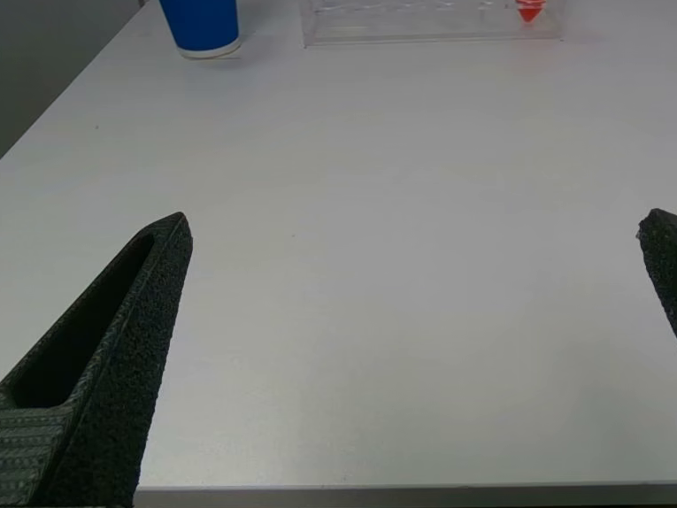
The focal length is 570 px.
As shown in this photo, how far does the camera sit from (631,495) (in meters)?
0.206

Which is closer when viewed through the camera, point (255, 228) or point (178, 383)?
point (178, 383)

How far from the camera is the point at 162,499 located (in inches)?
8.96

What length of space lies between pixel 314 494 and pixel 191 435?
5.8 cm

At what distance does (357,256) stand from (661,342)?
15.3cm

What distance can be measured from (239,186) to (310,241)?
0.074 metres

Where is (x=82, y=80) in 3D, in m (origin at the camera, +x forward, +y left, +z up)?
(0.507, 0.221, 0.150)

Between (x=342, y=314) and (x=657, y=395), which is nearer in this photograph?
(x=657, y=395)

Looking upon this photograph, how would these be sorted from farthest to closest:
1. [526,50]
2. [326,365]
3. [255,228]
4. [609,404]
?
[526,50]
[255,228]
[326,365]
[609,404]

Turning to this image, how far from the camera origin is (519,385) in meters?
0.239

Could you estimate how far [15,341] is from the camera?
0.289 m

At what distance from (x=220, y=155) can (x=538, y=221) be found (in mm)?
215

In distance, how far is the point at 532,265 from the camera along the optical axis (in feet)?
0.954

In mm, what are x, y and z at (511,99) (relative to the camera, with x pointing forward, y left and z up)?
(418, -130, 116)

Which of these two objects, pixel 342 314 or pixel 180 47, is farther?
pixel 180 47

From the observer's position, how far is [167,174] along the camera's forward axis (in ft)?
1.264

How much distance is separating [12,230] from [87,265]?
0.224 feet

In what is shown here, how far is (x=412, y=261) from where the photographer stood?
0.991ft

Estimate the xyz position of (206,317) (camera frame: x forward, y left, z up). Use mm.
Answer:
(288, 64, -31)

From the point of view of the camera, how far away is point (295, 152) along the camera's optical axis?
390 millimetres

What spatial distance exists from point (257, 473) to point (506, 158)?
0.809 feet

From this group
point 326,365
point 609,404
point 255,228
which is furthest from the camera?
point 255,228

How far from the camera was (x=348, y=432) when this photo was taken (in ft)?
0.763
